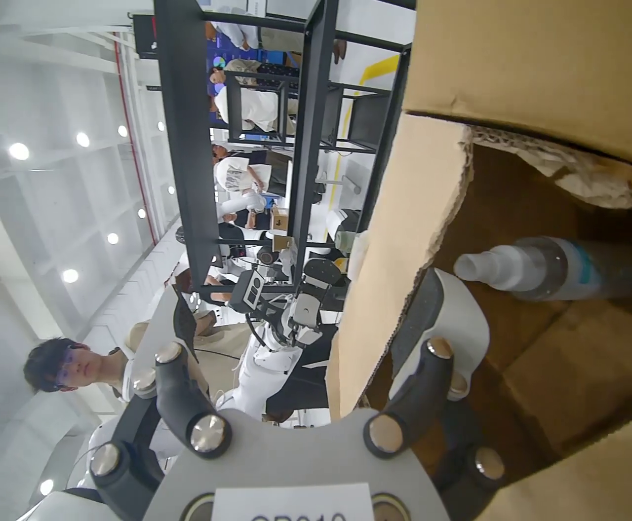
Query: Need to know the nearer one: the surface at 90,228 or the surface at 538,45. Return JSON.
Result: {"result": "surface at 538,45"}
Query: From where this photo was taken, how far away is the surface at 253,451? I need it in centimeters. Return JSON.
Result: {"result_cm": 5.5}
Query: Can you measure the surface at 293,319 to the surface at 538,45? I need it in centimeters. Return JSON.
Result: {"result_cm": 35.6}
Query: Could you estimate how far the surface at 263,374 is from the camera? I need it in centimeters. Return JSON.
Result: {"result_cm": 51.5}
